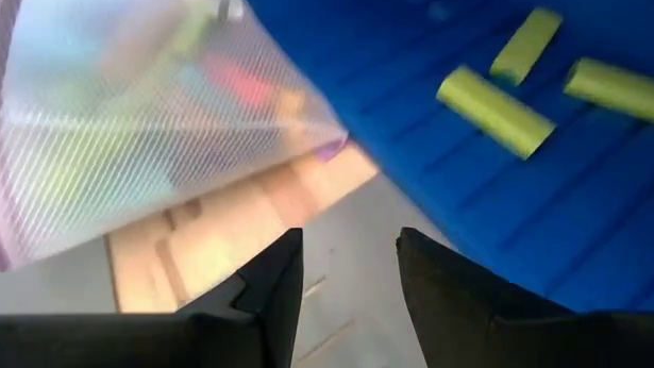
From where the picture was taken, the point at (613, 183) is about 0.22 metres away.
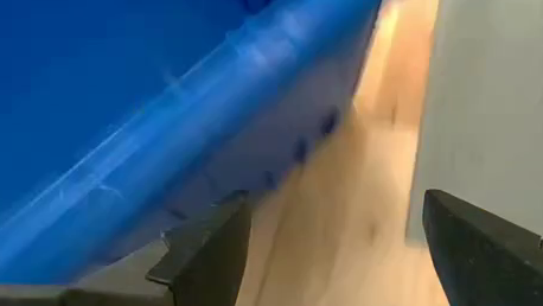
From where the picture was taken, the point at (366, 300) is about 0.25 metres away.
